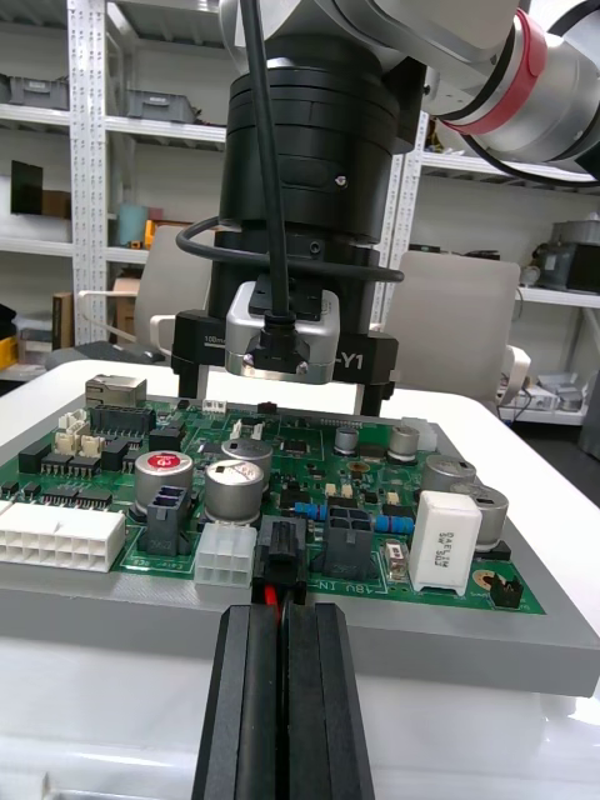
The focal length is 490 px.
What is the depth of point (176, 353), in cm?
26.5
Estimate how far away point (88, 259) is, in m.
2.299
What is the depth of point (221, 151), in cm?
260.0
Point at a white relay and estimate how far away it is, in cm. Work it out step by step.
Location: (444, 539)
Endpoints: (435, 589), (453, 493)
Apparent span = √((453 - 435)² + (589 - 493)²) = 98 px
Real span ≈ 2.6 cm
Depth = focal length × real span / apparent span = 490 × 2.6 / 98 = 13.0 cm
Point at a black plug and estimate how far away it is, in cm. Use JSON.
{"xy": [281, 558], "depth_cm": 12.3}
